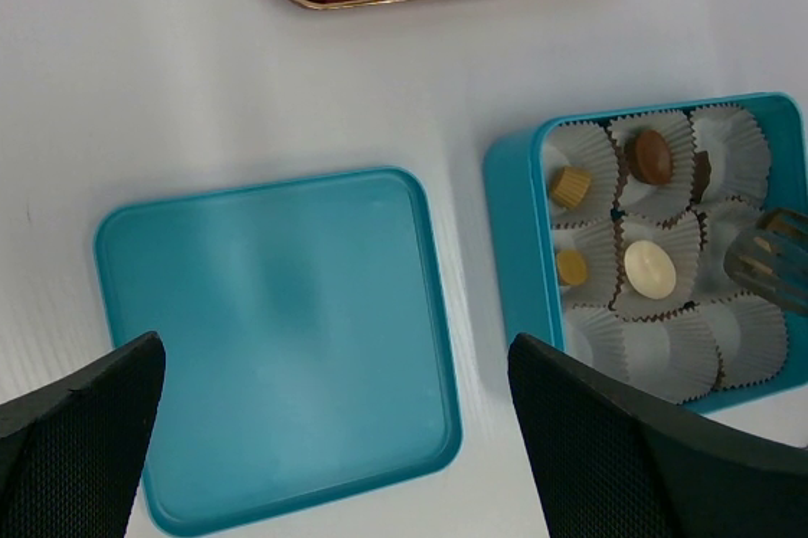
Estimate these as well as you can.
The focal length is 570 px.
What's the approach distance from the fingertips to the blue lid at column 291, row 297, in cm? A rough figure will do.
12 cm

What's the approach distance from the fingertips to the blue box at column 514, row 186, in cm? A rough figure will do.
16 cm

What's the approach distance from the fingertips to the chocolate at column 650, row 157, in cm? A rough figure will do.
20 cm

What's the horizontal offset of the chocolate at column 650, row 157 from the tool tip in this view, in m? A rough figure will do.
0.20 m right

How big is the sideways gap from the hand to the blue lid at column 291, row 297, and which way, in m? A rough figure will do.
0.03 m left

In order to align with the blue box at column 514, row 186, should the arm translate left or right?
right

